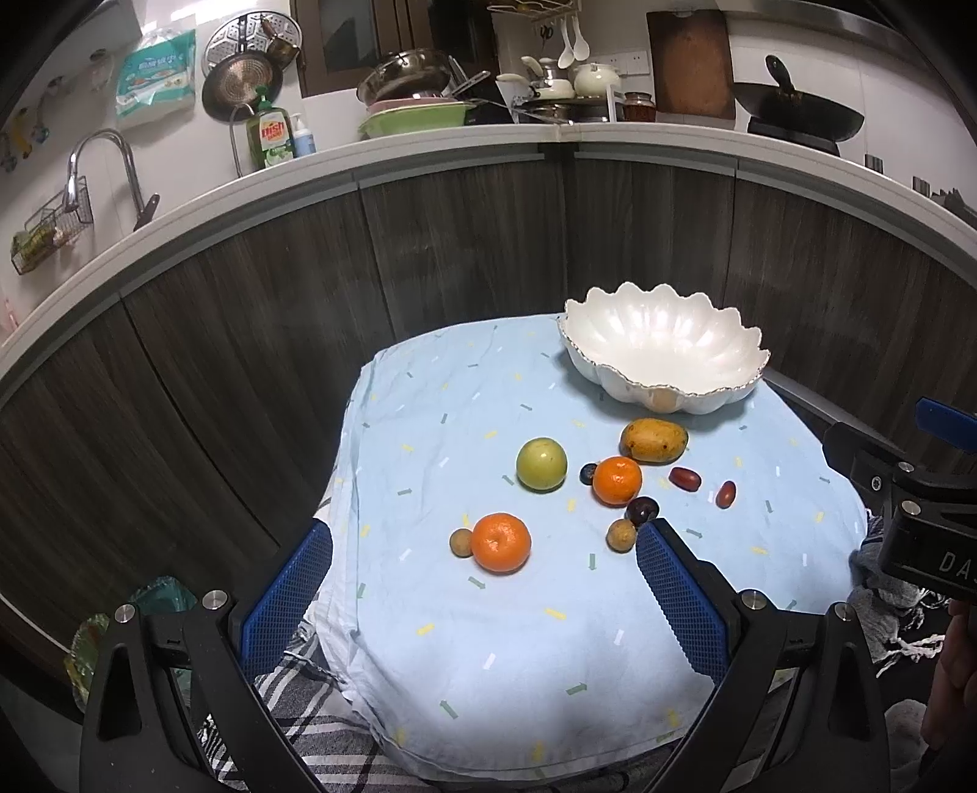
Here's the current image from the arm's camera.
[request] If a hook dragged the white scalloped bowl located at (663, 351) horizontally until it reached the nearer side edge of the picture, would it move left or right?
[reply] right
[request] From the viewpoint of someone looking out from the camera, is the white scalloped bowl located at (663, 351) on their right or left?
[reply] right
